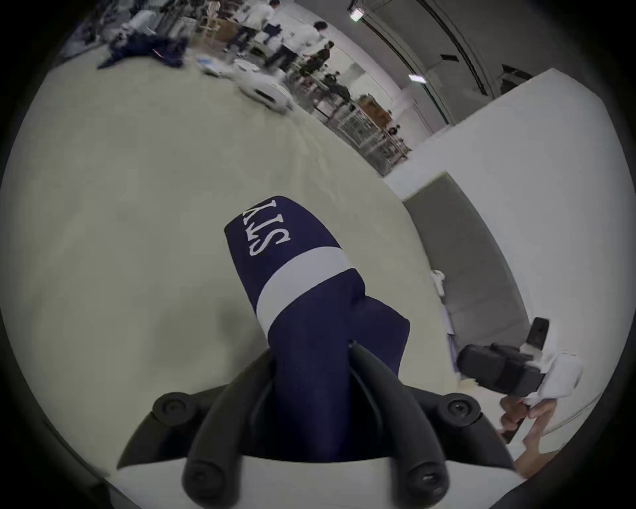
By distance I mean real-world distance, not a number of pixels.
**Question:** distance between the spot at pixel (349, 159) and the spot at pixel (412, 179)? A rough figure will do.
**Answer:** 830 mm

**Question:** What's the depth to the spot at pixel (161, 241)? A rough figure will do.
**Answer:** 147 mm

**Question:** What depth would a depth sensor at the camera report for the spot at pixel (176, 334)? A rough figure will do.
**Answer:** 124 mm

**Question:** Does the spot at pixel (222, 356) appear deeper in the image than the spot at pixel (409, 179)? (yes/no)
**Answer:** no

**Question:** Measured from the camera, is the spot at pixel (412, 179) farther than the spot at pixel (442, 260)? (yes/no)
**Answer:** yes

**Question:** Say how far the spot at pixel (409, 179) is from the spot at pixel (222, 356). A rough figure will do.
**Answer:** 1590 mm

